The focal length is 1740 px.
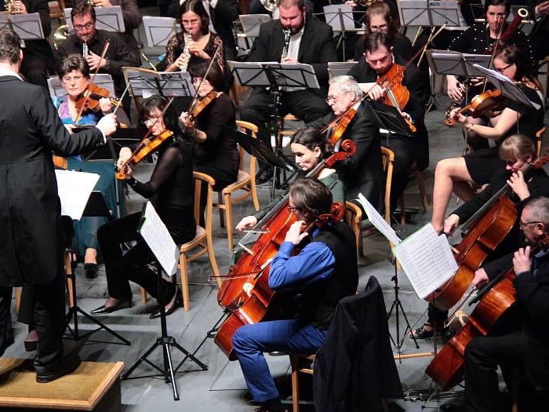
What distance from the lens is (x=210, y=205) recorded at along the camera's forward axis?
11339mm

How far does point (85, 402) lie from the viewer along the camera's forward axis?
776cm

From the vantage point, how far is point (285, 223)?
862cm

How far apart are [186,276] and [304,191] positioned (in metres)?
2.67

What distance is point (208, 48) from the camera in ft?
47.8

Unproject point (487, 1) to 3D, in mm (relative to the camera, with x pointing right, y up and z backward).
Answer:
(1735, 1662, -14140)

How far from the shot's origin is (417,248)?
7473 millimetres

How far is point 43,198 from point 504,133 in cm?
440

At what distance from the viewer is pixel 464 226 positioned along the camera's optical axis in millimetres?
9197

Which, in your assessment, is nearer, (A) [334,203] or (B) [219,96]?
(A) [334,203]

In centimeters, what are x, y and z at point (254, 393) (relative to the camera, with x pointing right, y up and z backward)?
(-9, -87, -807)

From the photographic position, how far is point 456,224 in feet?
31.6

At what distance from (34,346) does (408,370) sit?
215cm

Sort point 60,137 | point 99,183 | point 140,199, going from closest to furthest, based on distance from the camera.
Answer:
point 60,137
point 99,183
point 140,199

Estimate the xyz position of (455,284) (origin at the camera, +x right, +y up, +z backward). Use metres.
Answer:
(0.88, -0.38, -8.48)

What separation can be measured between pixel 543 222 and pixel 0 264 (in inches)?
95.3

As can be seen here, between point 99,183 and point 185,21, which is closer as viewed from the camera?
point 99,183

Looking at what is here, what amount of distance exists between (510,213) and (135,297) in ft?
10.1

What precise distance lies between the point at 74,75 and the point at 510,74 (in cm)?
294

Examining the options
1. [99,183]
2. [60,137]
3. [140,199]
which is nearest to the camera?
[60,137]

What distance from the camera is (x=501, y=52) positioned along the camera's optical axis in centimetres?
1153

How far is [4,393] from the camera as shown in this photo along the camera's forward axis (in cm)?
799

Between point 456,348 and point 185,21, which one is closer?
point 456,348
